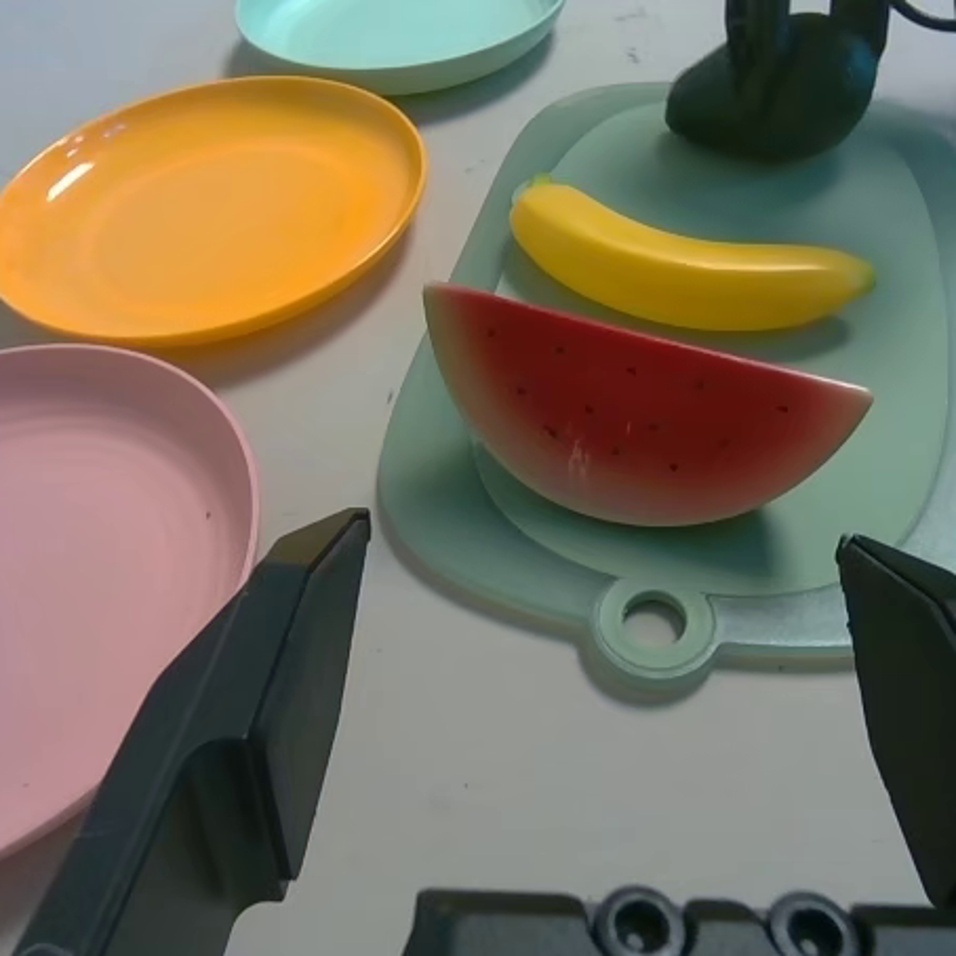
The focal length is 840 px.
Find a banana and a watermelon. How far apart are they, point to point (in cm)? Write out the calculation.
Banana: pixel (645, 272), depth ~ 28.3 cm
Watermelon: pixel (630, 426), depth ~ 22.3 cm
Offset in the image plane ~ 6.0 cm
Depth offset = 28.3 - 22.3 = 6.0 cm
Straight-line distance = sqrt(offset in the image plane**2 + depth offset**2) = sqrt(6.0**2 + 6.0**2) = 8.5 cm
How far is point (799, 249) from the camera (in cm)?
27.8
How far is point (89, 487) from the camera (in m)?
0.273
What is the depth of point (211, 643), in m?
0.089
